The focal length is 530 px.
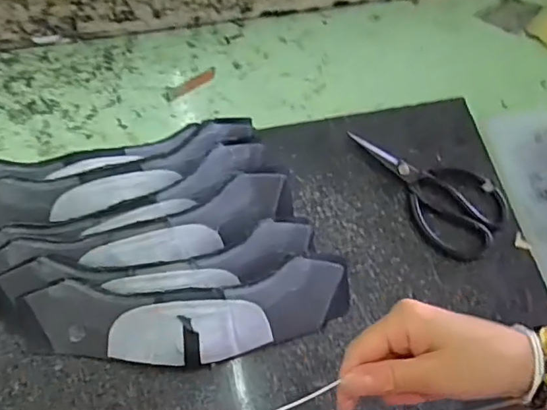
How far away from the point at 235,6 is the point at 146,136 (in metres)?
0.210

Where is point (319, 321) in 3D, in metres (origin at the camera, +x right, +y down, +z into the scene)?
(0.045, 0.116, 0.530)

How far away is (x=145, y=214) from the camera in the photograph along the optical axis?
0.487 meters

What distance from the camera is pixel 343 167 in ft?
1.966

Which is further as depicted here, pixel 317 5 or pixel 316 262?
pixel 317 5

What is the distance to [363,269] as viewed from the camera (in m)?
0.560

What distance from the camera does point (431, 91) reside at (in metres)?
0.678

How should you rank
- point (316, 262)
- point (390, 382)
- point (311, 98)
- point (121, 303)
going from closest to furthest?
point (390, 382)
point (121, 303)
point (316, 262)
point (311, 98)

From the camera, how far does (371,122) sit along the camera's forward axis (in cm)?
62.8

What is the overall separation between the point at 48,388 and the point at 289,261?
0.833 ft

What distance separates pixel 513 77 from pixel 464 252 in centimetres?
27.0

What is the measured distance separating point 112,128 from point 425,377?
44.2 centimetres

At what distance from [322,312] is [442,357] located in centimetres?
20.9

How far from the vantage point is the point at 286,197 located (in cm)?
56.1

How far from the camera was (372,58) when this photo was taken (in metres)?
0.693

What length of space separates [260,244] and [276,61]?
278mm

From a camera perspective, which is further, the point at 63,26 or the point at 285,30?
the point at 285,30

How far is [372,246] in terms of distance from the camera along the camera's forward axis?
1.874 ft

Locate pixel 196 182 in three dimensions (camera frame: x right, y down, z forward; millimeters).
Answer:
(-76, -22, 516)

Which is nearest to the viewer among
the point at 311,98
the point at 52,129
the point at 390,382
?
the point at 390,382

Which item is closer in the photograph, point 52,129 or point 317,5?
point 52,129

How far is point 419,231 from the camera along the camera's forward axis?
58.4 cm

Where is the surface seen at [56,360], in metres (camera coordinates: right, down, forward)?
(-0.204, 0.147, 0.478)
